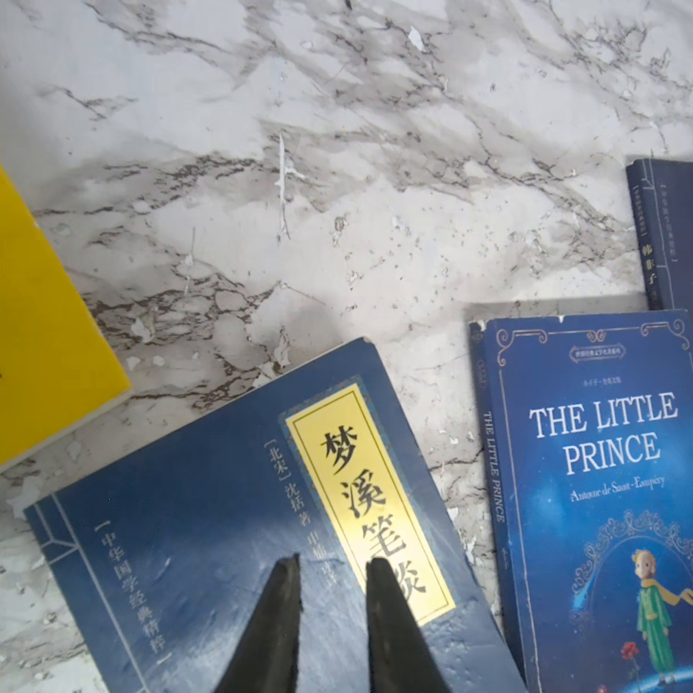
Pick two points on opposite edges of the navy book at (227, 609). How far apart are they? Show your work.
Real size ~ 12.6 cm
Opposite edges: (98, 667), (446, 513)
Apparent size = sqrt((446 - 98)**2 + (667 - 513)**2) = 381 px
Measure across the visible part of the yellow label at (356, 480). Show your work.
Real size ~ 8.6 cm
Opposite edges: (321, 401), (420, 624)
Apparent size = sqrt((420 - 321)**2 + (624 - 401)**2) = 244 px
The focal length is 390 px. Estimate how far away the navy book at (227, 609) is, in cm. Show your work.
Distance = focal length * real size / apparent size = 390 * 12.6 / 381 = 12.9 cm
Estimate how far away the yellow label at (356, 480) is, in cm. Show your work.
Distance = focal length * real size / apparent size = 390 * 8.6 / 244 = 13.7 cm
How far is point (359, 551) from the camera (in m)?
0.142
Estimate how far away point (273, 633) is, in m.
0.069
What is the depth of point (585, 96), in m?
0.251
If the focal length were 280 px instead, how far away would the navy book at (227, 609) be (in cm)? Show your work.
Distance = focal length * real size / apparent size = 280 * 12.6 / 381 = 9.3 cm
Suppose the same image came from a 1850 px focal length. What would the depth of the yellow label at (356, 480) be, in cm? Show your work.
Distance = focal length * real size / apparent size = 1850 * 8.6 / 244 = 65.2 cm
